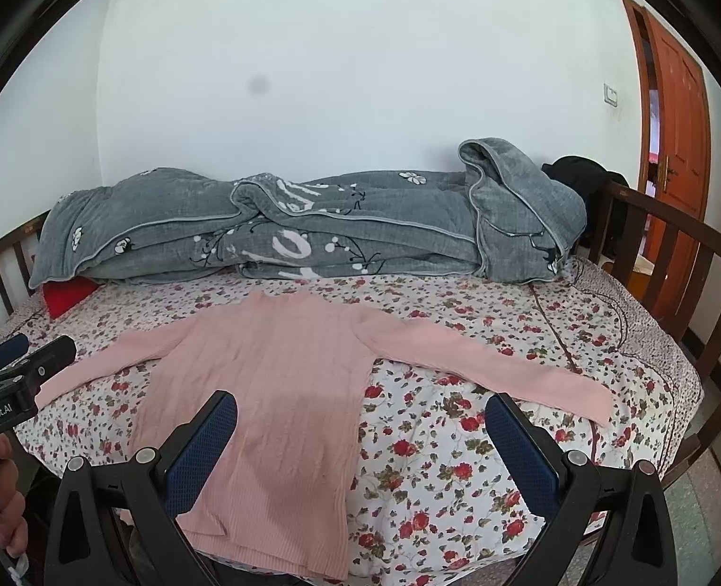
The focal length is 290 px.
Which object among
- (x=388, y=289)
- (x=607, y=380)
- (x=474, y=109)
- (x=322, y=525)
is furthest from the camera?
(x=474, y=109)

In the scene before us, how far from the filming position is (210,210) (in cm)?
68.9

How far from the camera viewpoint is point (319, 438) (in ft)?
0.989

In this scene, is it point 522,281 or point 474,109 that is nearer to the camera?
point 522,281

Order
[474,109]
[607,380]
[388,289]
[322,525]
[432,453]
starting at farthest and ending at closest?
1. [474,109]
2. [388,289]
3. [607,380]
4. [432,453]
5. [322,525]

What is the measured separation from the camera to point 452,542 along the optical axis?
0.679ft

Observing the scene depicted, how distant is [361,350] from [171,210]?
2.080ft

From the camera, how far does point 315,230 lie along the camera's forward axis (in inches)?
26.85

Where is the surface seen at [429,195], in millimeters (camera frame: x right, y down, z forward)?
(179, -256, 718)

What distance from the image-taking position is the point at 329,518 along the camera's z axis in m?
0.225

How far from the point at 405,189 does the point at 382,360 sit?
0.525 metres

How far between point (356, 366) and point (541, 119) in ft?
3.571

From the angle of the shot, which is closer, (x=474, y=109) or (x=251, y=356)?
(x=251, y=356)

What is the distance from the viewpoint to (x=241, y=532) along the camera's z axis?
0.677 feet

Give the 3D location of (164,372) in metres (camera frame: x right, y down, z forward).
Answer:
(-0.322, 0.125, 0.388)

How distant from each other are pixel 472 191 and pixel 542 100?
0.625 meters

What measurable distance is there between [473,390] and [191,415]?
38.0cm

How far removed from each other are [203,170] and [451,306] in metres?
0.955

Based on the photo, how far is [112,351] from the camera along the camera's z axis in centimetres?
42.3

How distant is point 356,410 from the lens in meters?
0.336

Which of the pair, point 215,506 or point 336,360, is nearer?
point 215,506

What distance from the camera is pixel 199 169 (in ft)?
2.921

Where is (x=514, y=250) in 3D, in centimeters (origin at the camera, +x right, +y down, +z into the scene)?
(36.1, -10.5, 61.3)
